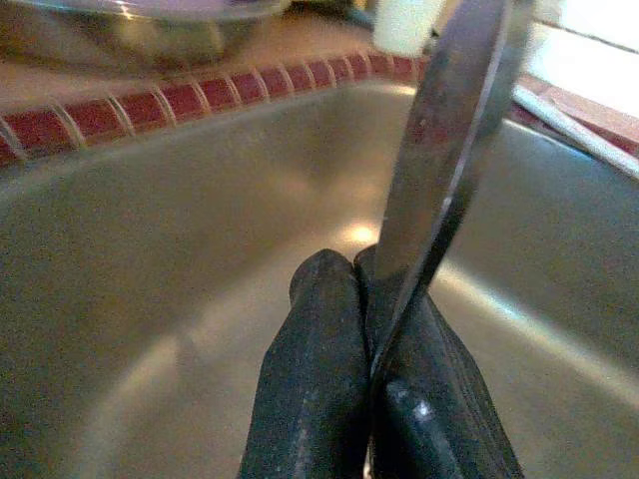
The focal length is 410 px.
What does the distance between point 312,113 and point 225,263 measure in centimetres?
10.5

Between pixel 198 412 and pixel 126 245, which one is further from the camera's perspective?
pixel 198 412

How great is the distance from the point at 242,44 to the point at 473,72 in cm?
15.6

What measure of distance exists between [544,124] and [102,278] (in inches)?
10.44

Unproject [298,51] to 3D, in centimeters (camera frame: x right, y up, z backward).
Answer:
(-1.2, 11.1, -24.3)

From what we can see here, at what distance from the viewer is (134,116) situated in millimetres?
160

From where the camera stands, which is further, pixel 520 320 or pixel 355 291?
pixel 520 320

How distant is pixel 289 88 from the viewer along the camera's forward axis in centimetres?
22.1

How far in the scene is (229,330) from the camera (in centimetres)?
25.0

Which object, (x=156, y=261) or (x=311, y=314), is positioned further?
(x=156, y=261)

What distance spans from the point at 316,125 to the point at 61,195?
0.147 metres

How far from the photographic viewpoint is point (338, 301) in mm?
71

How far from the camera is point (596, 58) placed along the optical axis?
28.7cm

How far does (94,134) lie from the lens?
14.8 cm

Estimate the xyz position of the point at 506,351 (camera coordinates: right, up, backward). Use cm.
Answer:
(13.8, -8.7, -29.2)

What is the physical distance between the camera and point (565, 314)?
281 millimetres

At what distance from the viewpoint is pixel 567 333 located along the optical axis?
0.931 ft

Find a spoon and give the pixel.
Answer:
[448,129]
